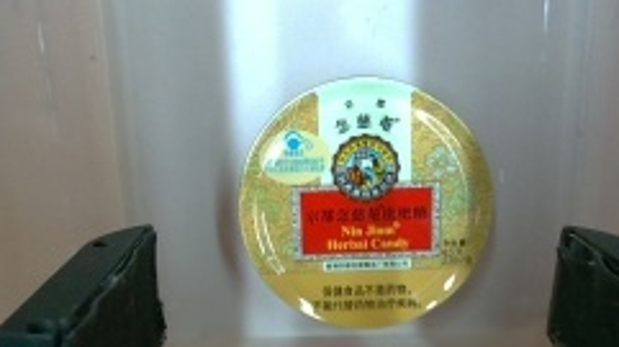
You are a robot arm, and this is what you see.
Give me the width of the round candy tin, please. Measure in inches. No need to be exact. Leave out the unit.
3
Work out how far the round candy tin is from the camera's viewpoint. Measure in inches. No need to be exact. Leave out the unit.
6
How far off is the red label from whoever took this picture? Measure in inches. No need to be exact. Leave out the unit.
6
